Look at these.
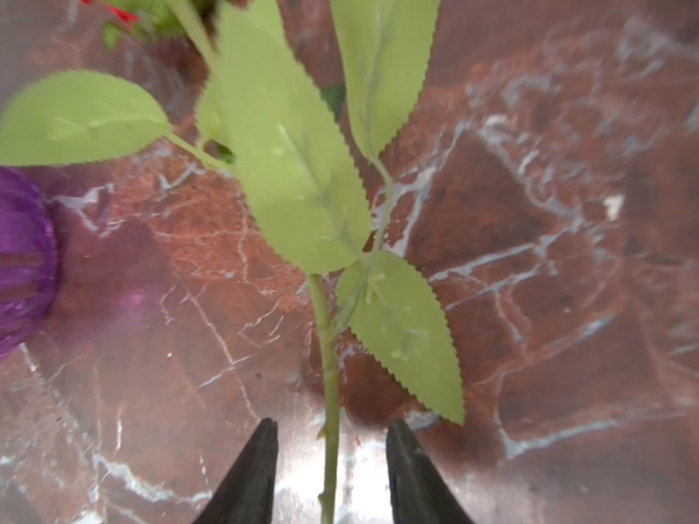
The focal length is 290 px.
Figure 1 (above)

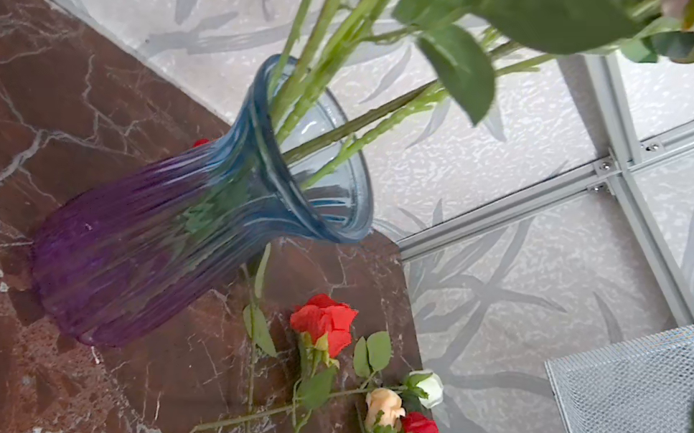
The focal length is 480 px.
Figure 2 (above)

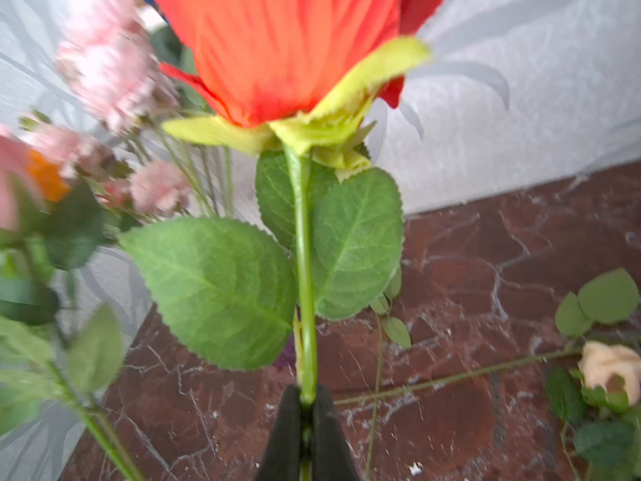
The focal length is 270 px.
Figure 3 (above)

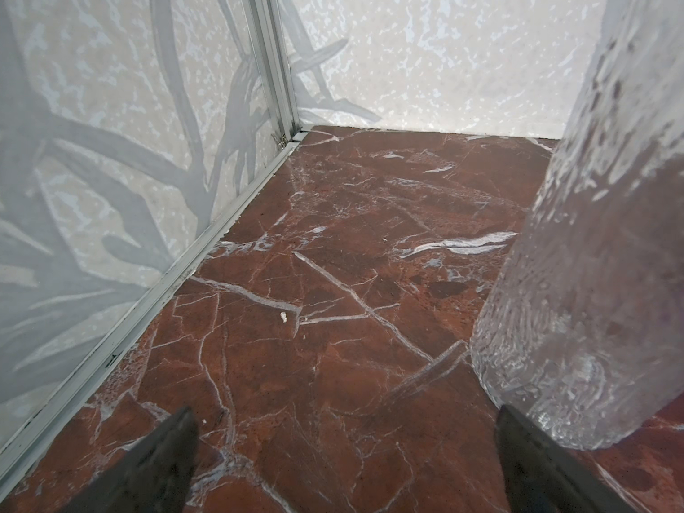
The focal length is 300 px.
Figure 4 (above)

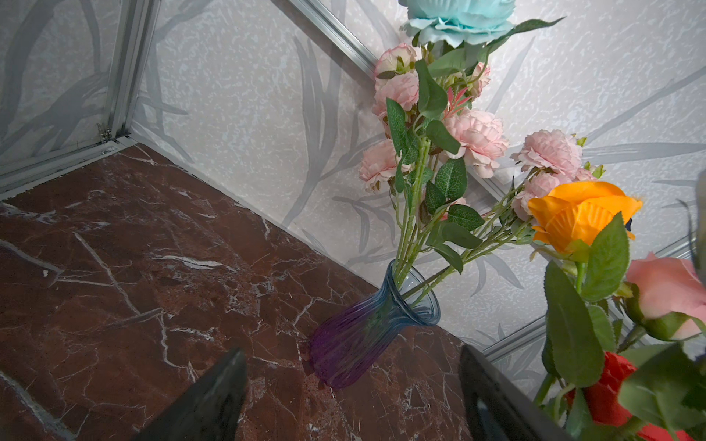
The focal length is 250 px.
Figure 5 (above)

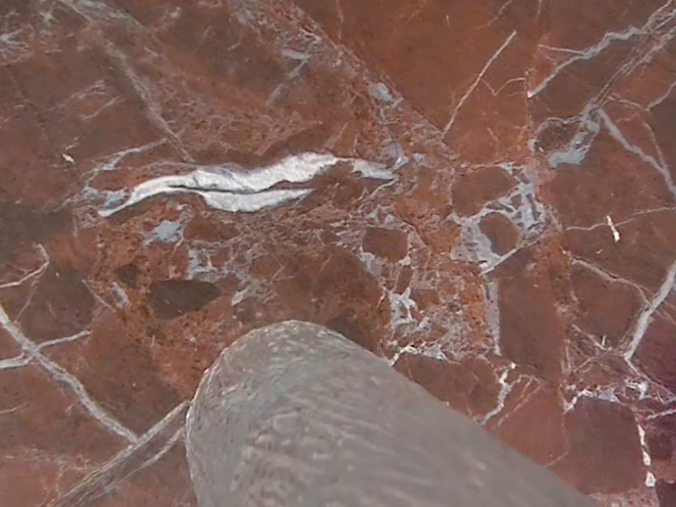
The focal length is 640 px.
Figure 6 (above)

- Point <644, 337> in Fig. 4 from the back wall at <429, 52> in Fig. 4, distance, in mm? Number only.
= 373
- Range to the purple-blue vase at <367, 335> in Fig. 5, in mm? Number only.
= 373
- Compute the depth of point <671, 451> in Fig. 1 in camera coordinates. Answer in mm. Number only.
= 90
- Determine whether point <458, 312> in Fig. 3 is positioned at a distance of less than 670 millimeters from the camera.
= Yes
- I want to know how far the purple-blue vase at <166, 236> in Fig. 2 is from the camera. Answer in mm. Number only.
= 266
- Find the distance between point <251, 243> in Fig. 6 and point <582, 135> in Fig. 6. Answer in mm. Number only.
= 165
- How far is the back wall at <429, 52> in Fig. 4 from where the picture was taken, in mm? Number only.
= 364
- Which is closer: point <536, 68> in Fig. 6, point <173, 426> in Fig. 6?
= point <173, 426> in Fig. 6
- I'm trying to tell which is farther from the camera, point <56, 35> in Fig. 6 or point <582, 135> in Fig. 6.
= point <582, 135> in Fig. 6
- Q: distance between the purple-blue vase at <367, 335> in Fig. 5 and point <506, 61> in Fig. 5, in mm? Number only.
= 515
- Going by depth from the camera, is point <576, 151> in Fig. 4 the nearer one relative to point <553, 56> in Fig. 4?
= Yes
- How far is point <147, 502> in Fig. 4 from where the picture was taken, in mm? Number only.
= 76
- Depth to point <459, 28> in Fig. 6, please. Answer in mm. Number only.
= 290
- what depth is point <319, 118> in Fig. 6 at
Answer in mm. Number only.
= 273
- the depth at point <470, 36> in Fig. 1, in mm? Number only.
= 97
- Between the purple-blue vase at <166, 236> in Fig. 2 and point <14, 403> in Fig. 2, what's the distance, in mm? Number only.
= 142
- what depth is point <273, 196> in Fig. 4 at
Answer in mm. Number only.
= 326
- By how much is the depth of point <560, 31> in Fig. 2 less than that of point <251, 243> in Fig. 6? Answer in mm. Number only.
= 118
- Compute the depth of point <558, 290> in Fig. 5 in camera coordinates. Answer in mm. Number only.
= 168
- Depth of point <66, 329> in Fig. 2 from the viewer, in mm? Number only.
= 302
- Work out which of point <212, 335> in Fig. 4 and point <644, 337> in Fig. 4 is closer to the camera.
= point <644, 337> in Fig. 4
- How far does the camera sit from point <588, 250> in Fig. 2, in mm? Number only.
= 814
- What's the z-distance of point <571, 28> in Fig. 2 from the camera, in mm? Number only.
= 142
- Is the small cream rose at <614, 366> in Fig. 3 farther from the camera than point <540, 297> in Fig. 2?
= No
